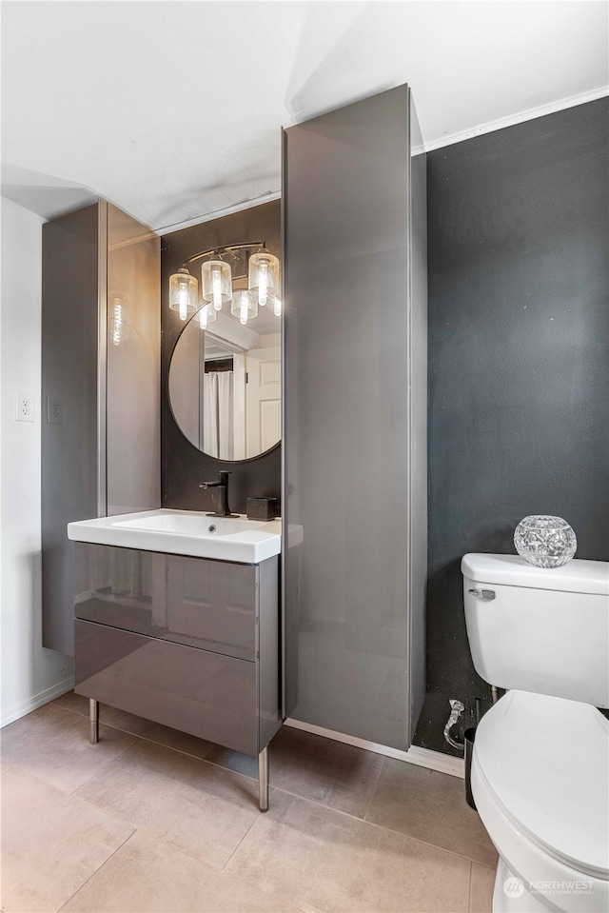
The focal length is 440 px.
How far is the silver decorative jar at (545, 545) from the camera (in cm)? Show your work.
Edges: (513, 541), (577, 541)
Actual size: about 18.7 cm
Size in pixels = 577 - 513 = 64 px
Distance = focal length * actual size / size in pixels = 440 * 18.7 / 64 = 128.6 cm
